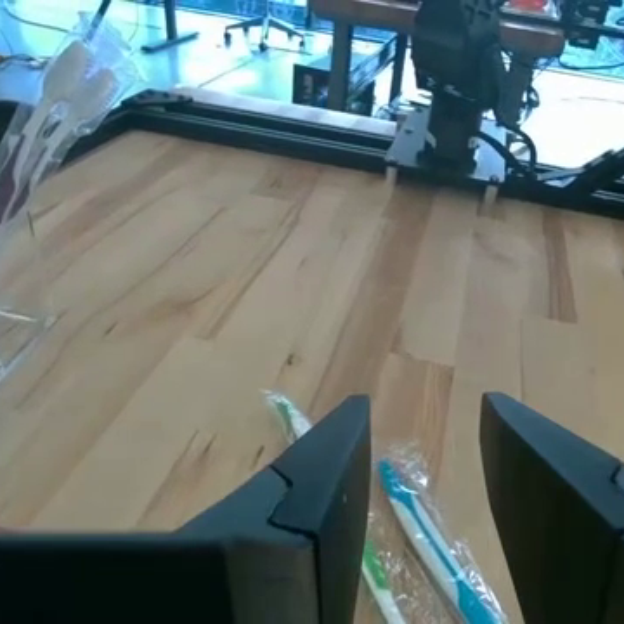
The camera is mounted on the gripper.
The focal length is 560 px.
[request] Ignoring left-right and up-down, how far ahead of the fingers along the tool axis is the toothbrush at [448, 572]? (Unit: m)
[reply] About 0.098 m.
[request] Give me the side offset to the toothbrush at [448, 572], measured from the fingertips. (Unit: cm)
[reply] Right 2.0 cm.
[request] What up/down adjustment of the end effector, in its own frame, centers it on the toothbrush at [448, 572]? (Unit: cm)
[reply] Down 13.6 cm.
